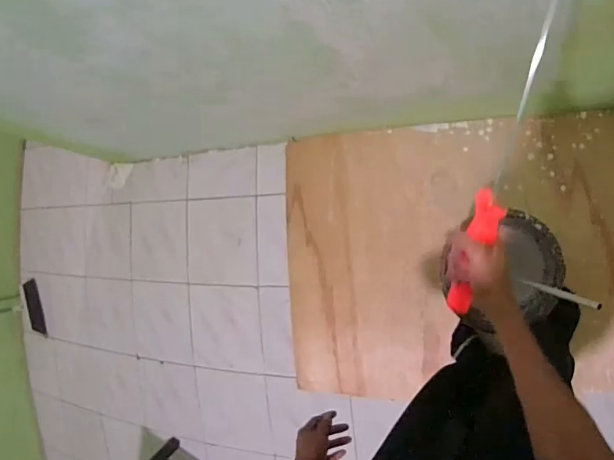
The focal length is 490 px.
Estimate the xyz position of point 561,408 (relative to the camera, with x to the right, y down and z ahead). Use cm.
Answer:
(24.2, 19.1, 42.0)

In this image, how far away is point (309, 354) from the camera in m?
1.574

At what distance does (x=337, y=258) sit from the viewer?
1539 mm

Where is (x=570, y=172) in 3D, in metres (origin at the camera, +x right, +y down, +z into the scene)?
(0.757, -0.160, 1.250)

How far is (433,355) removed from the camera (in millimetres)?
1413

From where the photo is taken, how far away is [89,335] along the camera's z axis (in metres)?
2.053

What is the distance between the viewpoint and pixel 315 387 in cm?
157.1

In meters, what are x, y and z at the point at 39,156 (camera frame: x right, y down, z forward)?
(-1.421, -0.312, 2.217)

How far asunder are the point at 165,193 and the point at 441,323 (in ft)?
3.698

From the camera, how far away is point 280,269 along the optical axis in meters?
1.603

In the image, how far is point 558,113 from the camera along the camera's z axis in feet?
4.177

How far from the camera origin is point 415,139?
4.826 feet

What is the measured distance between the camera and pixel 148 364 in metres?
1.894
